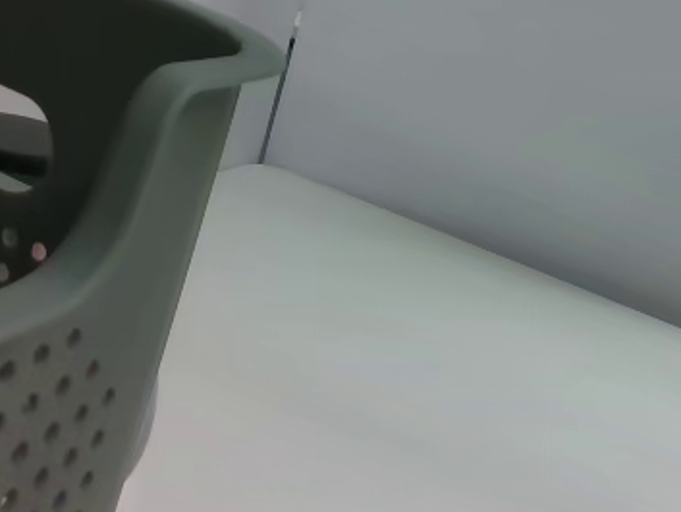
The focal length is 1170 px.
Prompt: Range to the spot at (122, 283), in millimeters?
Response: It's roughly 229 mm from the lens.

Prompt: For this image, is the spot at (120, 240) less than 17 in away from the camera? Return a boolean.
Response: true

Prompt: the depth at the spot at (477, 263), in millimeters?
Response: Around 777 mm.

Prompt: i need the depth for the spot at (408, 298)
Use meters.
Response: About 0.682 m.

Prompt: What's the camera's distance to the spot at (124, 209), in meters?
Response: About 0.207 m.

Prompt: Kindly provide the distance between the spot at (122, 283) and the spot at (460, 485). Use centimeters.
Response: Looks like 29.5 cm.

